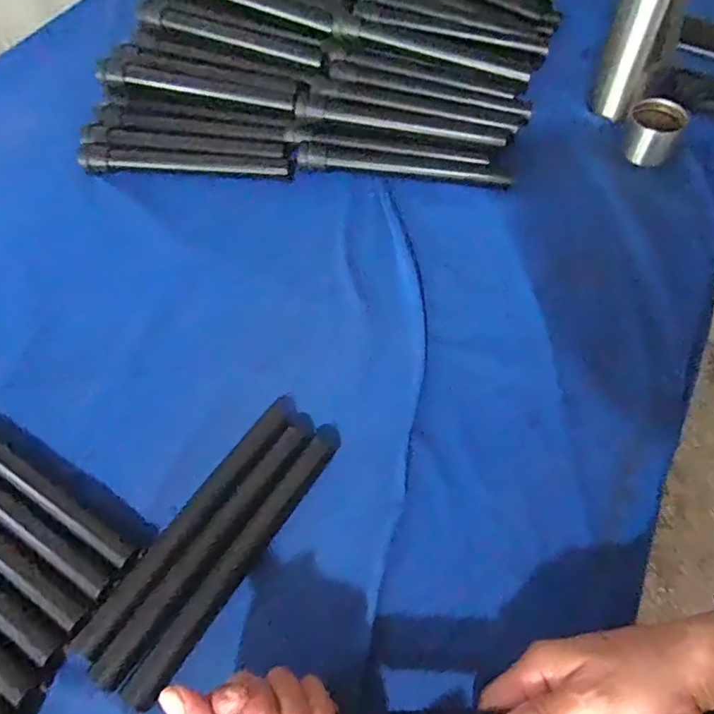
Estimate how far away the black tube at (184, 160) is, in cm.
62.4
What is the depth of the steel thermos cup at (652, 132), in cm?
62.8
